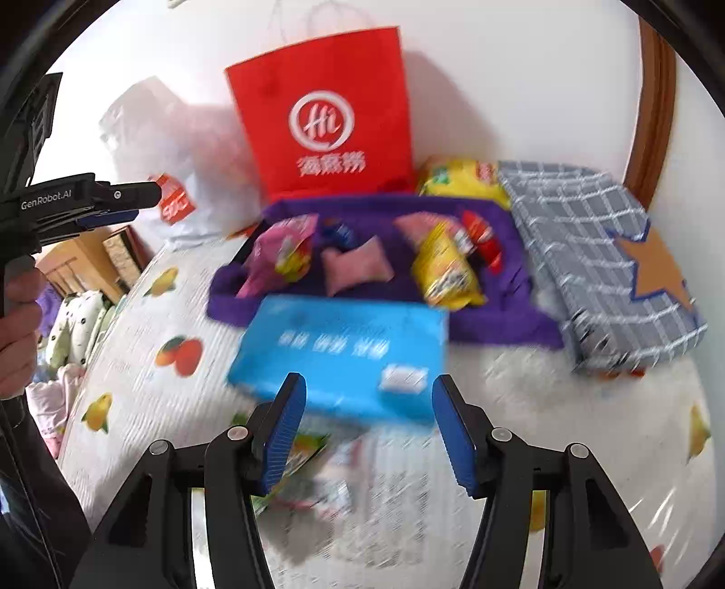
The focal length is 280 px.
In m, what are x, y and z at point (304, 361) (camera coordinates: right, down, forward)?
(-0.044, 0.036, 0.185)

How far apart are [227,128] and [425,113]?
0.336 metres

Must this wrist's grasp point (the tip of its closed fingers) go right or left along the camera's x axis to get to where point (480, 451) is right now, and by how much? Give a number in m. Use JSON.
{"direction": "right", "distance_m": 0.030}

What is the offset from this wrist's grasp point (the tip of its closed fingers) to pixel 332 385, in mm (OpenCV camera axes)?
(-24, 13, 44)

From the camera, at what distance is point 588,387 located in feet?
0.627

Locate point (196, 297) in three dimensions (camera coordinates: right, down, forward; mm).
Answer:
(-242, -15, 337)

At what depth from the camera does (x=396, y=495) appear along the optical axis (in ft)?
0.554

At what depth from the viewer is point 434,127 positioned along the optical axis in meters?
0.379

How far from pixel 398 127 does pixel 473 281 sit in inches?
8.31

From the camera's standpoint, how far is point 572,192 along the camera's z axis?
31.7cm

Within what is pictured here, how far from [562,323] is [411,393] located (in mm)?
179

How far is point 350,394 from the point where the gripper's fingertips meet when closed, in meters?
0.044

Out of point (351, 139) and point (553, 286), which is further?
point (351, 139)

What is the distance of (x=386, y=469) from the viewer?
184mm

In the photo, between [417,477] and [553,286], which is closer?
[417,477]

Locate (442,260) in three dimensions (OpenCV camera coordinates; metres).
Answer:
(0.067, -0.044, 0.248)

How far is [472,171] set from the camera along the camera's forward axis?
0.373 m

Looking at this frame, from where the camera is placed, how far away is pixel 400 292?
0.951 ft

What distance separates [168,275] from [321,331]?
369mm

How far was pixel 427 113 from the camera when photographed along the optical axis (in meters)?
0.362

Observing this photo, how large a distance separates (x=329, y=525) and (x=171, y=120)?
0.505 m

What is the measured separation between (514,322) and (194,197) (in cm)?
45.6

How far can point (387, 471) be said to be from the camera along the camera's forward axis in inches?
7.18

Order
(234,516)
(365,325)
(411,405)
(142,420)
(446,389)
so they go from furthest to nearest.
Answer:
1. (142,420)
2. (365,325)
3. (411,405)
4. (446,389)
5. (234,516)

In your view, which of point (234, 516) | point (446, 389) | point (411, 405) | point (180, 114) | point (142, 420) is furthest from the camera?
point (180, 114)

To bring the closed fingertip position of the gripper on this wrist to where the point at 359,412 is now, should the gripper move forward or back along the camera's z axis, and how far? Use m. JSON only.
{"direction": "forward", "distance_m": 0.036}

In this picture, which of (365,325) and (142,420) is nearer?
(365,325)
